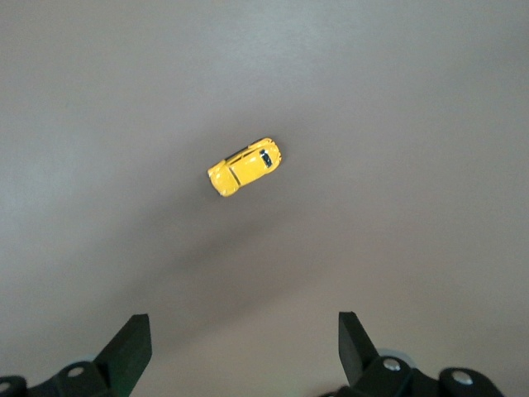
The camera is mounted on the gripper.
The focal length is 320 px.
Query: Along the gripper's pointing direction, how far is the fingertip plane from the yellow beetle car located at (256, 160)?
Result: 11.2 in
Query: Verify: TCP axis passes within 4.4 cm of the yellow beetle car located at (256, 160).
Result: Nope
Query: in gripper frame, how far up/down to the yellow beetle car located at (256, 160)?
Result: 3.2 in up
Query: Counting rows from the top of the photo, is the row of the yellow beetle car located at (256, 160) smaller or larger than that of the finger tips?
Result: Smaller
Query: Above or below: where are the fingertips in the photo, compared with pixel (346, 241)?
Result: Below
